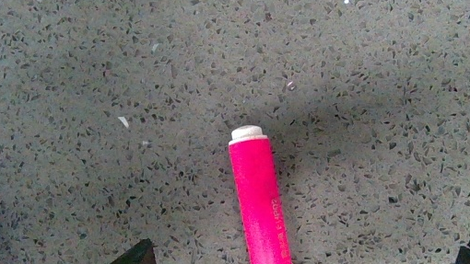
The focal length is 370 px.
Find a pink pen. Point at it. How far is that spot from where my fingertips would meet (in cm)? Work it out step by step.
Where the fingertips would meet: at (298, 252), depth ≈ 10.0 cm
Pink pen: at (249, 147), depth ≈ 13.2 cm
Ahead = object depth - fingertip depth = 13.2 - 10.0 = 3.2 cm
Right of the fingertips ≈ -1.5 cm
Down from the fingertips ≈ -3.1 cm
Total distance = √(ahead² + right² + down²) = √(3.2² + (-1.5)² + (-3.1)²) = 4.7 cm
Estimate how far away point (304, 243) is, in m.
0.14
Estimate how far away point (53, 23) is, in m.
0.16
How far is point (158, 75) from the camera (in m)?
0.15
